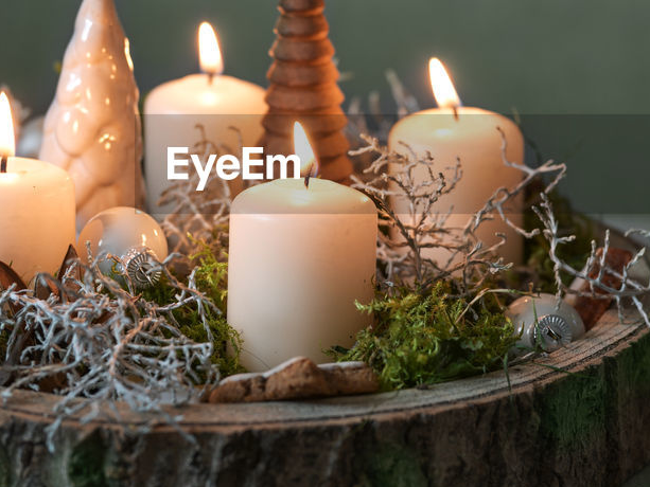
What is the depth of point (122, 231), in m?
0.741
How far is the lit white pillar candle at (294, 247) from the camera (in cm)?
67.1
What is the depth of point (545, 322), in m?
0.708
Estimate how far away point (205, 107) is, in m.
0.835
